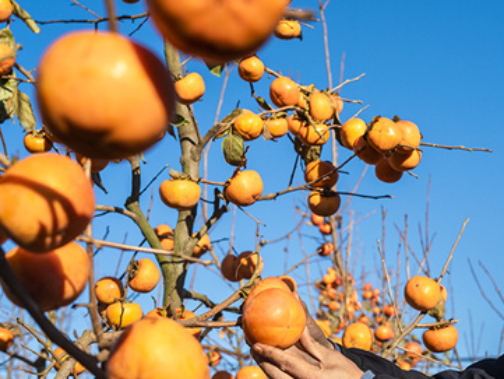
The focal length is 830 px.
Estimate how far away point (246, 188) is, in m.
2.336
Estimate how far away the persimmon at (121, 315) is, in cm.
217.2
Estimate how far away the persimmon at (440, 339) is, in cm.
252.5
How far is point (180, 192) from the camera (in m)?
2.383
